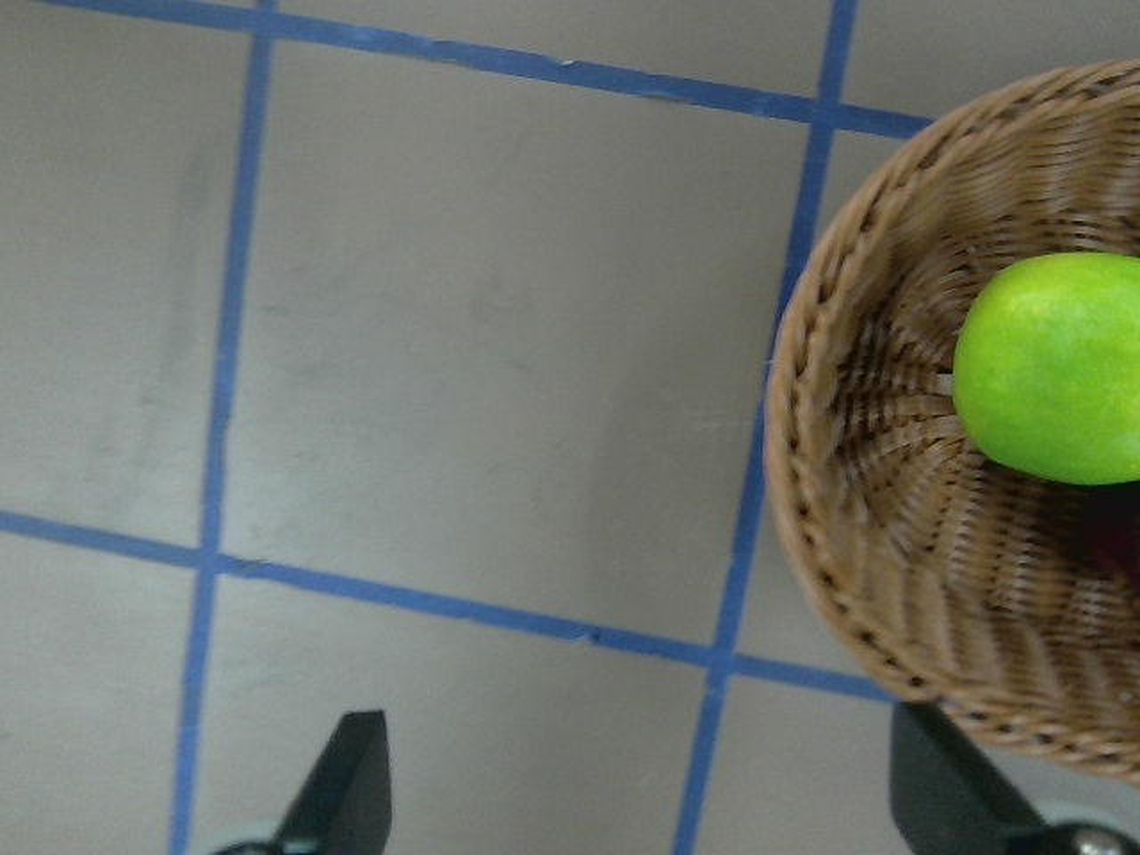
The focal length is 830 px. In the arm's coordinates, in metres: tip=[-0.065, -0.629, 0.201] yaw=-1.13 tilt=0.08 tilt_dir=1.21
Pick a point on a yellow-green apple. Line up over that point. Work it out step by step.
Yellow-green apple: at (1055, 366)
Spot straight below the gripper: (630, 535)
Offset right in the picture: about 0.145 m
Offset up in the picture: about 0.068 m
Picture right, in the arm's axes = (cos(yaw), sin(yaw)) = (cos(-1.13), sin(-1.13)) = (0.427, -0.904)
Picture up, in the arm's axes = (-sin(yaw), cos(yaw)) = (0.904, 0.427)
Move = offset right * picture right + offset up * picture up = 0.145 * (0.427, -0.904) + 0.068 * (0.904, 0.427) = (0.123, -0.102) m
Target = tip + move = (-0.065, -0.629) + (0.123, -0.102) = (0.058, -0.731) m
Length of the move = sqrt(0.123^2 + (-0.102)^2) = 0.160 m
Lined up before moving (within 0.02 m)? 0.160 >= 0.02, so no
